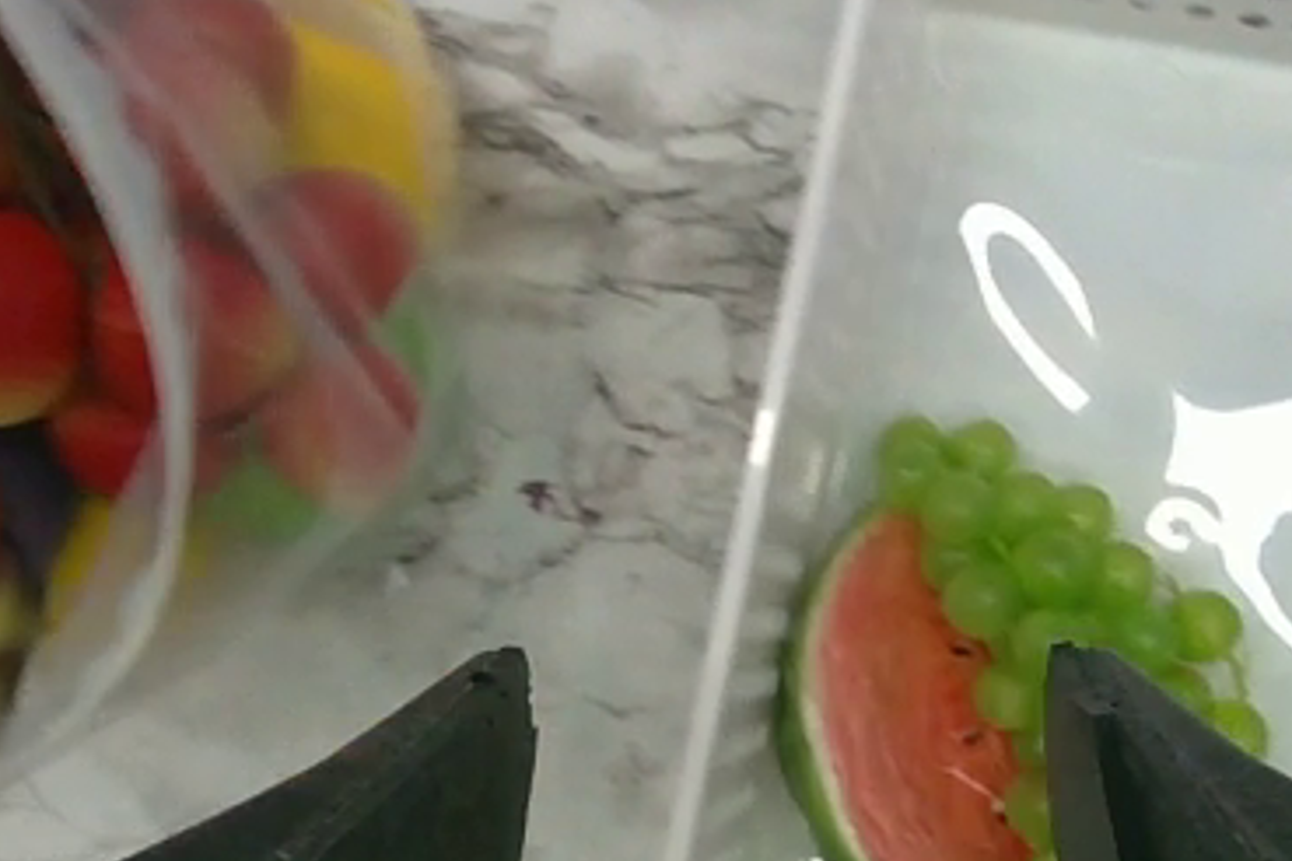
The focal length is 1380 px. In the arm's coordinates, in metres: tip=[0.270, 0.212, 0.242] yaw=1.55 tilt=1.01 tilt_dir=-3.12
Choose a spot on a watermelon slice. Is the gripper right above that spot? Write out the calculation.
Watermelon slice: pixel (894, 764)
Going straight down, the gripper lands at: (887, 687)
Gap right in the image ~ 0.001 m
Gap up in the image ~ -0.018 m
Image right, in the arm's axes = (cos(yaw), sin(yaw)) = (cos(1.55), sin(1.55)) = (0.021, 1.000)
Image up, in the arm's axes = (-sin(yaw), cos(yaw)) = (-1.000, 0.021)
Move = gap right * image right + gap up * image up = 0.001 * (0.021, 1.000) + (-0.018) * (-1.000, 0.021) = (0.018, 0.001) m
Target = tip + move = (0.270, 0.212) + (0.018, 0.001) = (0.288, 0.213) m
Length of the move = sqrt(0.018**2 + 0.001**2) = 0.018 m
Lined up (within 0.02 m)? 0.018 < 0.02, so yes
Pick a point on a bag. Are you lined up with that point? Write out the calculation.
Bag: pixel (155, 194)
Going straight down, the gripper lands at: (887, 687)
Gap right in the image ~ -0.092 m
Gap up in the image ~ 0.069 m
Image right, in the arm's axes = (cos(yaw), sin(yaw)) = (cos(1.55), sin(1.55)) = (0.021, 1.000)
Image up, in the arm's axes = (-sin(yaw), cos(yaw)) = (-1.000, 0.021)
Move = gap right * image right + gap up * image up = -0.092 * (0.021, 1.000) + 0.069 * (-1.000, 0.021) = (-0.071, -0.091) m
Target = tip + move = (0.270, 0.212) + (-0.071, -0.091) = (0.199, 0.121) m
Length of the move = sqrt((-0.071)**2 + (-0.091)**2) = 0.115 m
Lined up (within 0.02 m)? 0.115 >= 0.02, so no
